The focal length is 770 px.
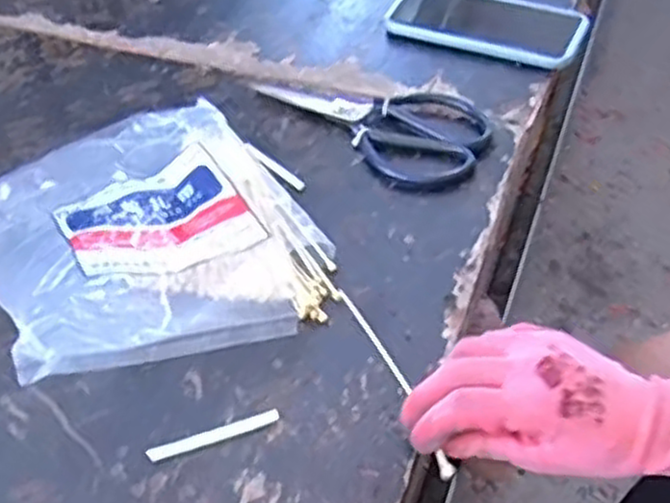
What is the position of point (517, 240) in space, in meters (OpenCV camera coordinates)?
(0.249, -0.014, 1.037)

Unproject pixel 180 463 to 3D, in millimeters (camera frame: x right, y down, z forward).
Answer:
(-85, 117, 429)

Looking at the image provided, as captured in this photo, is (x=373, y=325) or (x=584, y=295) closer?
(x=373, y=325)

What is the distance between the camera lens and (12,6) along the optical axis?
2.489 ft

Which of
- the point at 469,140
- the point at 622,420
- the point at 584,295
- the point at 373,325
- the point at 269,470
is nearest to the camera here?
the point at 622,420

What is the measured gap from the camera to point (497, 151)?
1.891 feet

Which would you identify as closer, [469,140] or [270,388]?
[270,388]

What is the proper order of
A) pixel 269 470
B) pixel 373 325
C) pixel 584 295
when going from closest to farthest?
pixel 269 470
pixel 373 325
pixel 584 295

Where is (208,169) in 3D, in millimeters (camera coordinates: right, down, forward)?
(-88, -57, 552)

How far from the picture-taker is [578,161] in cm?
132.1

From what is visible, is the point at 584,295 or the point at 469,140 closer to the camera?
the point at 469,140

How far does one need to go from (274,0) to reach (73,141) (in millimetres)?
255

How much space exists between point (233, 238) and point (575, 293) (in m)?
0.79

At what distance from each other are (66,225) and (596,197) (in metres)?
0.99

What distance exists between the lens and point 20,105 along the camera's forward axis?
0.66 m

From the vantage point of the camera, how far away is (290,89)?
640 millimetres

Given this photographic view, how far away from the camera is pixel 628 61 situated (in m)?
1.48

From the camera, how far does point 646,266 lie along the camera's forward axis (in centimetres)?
117.7

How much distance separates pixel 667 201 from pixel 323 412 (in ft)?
3.29

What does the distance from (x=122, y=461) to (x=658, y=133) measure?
1.20 metres

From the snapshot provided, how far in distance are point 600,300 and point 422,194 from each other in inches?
27.43

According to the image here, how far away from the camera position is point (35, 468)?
17.21 inches

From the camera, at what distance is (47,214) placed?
0.55 metres
